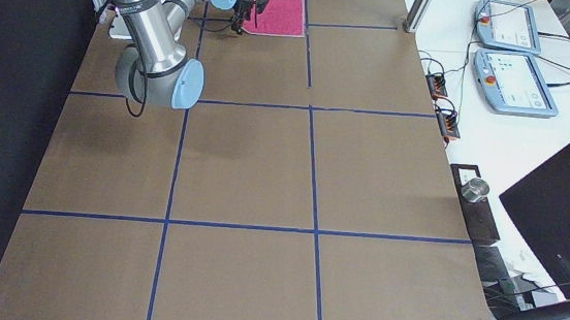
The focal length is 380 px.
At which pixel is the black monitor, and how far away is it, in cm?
(538, 203), 88.5 cm
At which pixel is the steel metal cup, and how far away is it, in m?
(476, 190), 1.093 m
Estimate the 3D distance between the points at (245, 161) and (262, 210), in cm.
15.7
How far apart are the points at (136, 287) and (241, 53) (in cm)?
82.8
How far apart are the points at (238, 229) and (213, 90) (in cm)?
47.7
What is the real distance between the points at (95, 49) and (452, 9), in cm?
150.9
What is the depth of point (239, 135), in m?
1.179
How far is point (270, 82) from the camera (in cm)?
130.1
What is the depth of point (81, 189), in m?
1.076
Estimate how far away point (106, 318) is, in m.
0.892
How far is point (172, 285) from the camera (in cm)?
93.1
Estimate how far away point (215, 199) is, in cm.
105.7
